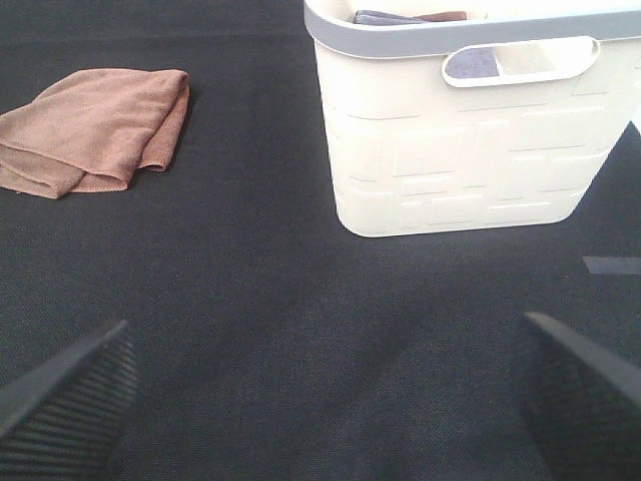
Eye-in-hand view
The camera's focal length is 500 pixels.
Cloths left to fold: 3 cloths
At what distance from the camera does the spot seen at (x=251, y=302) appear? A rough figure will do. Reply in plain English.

About 38cm.

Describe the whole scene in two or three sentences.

A white container with a grey rim and a handle opening stands on a dark, fabric-like surface, with some items visible inside it. A folded brownish-pink cloth lies on the surface to the left. Two blurry dark gripper fingers reach in from the lower corners of the view.

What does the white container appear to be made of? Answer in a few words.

Molded plastic

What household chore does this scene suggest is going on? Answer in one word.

Laundry

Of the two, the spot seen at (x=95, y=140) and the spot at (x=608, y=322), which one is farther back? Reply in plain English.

the spot seen at (x=95, y=140)

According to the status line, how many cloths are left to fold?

There are 3 cloths left to fold.

